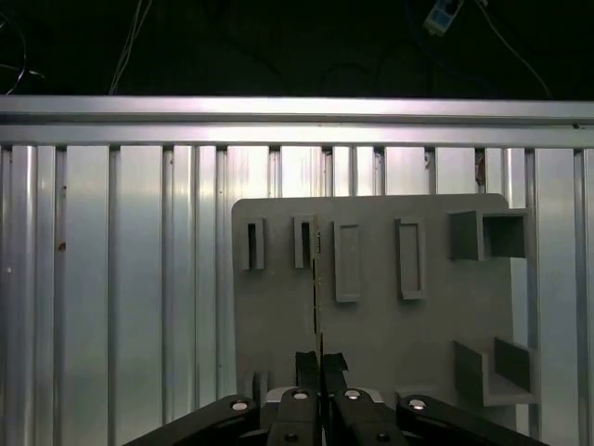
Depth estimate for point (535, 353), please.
about 23.7cm

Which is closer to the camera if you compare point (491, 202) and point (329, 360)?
point (329, 360)

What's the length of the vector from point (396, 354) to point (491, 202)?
about 13.5cm

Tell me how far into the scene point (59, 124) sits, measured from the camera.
about 27.5cm

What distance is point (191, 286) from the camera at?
about 27.4cm

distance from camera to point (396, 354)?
about 26.9cm

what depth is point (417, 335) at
about 27.0cm

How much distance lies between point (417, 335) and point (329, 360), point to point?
about 14.3cm

